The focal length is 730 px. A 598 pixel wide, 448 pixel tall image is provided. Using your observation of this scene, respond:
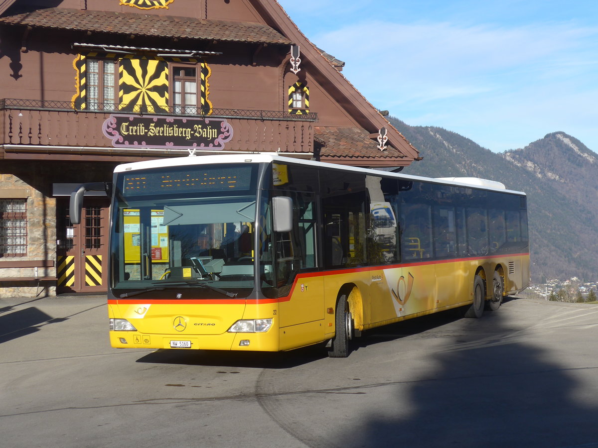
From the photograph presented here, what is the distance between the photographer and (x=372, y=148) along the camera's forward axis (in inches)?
895

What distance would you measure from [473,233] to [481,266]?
99 cm

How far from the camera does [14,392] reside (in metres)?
8.53

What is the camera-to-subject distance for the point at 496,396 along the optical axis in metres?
7.52

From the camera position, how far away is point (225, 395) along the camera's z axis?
25.7ft

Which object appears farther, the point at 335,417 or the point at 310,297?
the point at 310,297

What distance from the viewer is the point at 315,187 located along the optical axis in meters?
9.88

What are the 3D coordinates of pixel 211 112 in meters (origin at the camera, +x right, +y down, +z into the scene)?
(-2.59, -3.27, 21.31)

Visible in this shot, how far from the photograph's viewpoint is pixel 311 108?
76.3 ft

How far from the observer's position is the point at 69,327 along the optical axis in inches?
567

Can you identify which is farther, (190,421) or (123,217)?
(123,217)

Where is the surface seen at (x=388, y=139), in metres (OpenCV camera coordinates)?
(2.86, -2.70, 23.22)

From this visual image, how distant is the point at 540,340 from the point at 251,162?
5.95 meters

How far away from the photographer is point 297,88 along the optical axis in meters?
23.0

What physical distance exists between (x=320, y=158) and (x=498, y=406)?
1490cm

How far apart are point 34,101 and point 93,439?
613 inches

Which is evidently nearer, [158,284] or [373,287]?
[158,284]

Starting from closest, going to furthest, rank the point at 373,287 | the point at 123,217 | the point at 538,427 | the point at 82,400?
the point at 538,427, the point at 82,400, the point at 123,217, the point at 373,287

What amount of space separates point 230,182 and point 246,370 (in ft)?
8.16

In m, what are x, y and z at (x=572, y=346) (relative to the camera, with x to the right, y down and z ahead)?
(4.18, 1.87, 11.08)

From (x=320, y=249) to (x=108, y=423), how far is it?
4.05m

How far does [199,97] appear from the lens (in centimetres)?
2136

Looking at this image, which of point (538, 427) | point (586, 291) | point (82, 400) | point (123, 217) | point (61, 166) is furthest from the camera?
point (586, 291)
